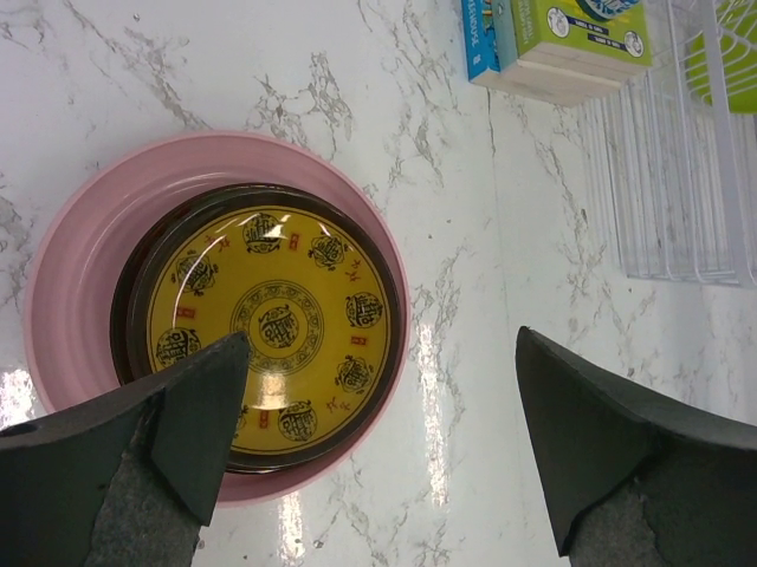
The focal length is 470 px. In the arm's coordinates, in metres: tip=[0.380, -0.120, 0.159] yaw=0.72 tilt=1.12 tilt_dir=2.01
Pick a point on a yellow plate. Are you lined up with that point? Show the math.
Yellow plate: at (278, 320)
Going straight down, the gripper lands at: (270, 352)
Offset right in the image ~ 0.004 m
Offset up in the image ~ 0.018 m
Image right, in the arm's axes = (cos(yaw), sin(yaw)) = (cos(0.72), sin(0.72)) = (0.752, 0.659)
Image up, in the arm's axes = (-sin(yaw), cos(yaw)) = (-0.659, 0.752)
Move = offset right * image right + offset up * image up = 0.004 * (0.752, 0.659) + 0.018 * (-0.659, 0.752) = (-0.009, 0.016) m
New position = tip + move = (0.380, -0.120) + (-0.009, 0.016) = (0.371, -0.104) m
Distance to move = sqrt((-0.009)**2 + 0.016**2) = 0.018 m
Lined up (within 0.02 m)? 0.018 < 0.02, so yes
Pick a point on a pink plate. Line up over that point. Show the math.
Pink plate: at (83, 272)
Going straight down, the gripper lands at: (270, 352)
Offset right in the image ~ -0.093 m
Offset up in the image ~ 0.036 m
Image right, in the arm's axes = (cos(yaw), sin(yaw)) = (cos(0.72), sin(0.72)) = (0.752, 0.659)
Image up, in the arm's axes = (-sin(yaw), cos(yaw)) = (-0.659, 0.752)
Move = offset right * image right + offset up * image up = -0.093 * (0.752, 0.659) + 0.036 * (-0.659, 0.752) = (-0.094, -0.034) m
New position = tip + move = (0.380, -0.120) + (-0.094, -0.034) = (0.286, -0.154) m
Distance to move = sqrt((-0.094)**2 + (-0.034)**2) = 0.100 m
Lined up before moving (within 0.02 m)? 0.100 >= 0.02, so no
